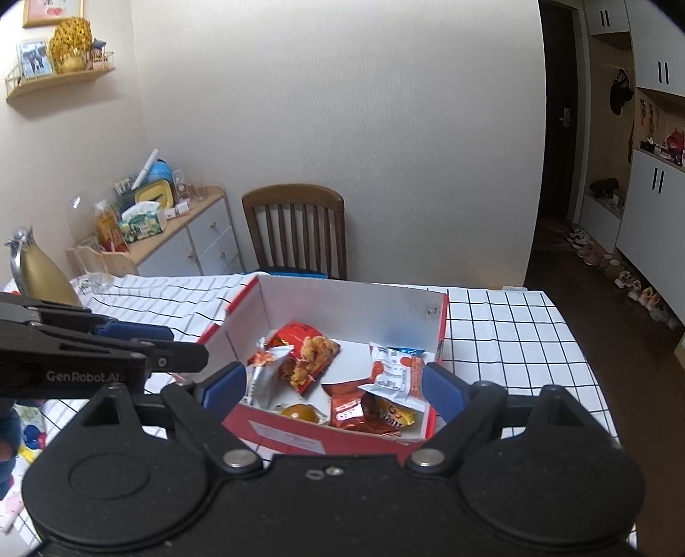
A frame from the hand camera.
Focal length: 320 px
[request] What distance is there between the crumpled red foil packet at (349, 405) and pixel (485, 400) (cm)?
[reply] Approximately 26.5 cm.
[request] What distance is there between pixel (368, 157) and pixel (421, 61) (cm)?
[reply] Approximately 41.3 cm.
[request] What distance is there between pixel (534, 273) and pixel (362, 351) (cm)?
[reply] Approximately 196.2 cm.
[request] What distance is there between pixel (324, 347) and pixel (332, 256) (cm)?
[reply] Approximately 83.5 cm.
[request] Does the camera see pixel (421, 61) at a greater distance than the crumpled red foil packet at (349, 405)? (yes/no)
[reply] Yes.
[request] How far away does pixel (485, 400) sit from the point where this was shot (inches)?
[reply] Approximately 3.1 in.
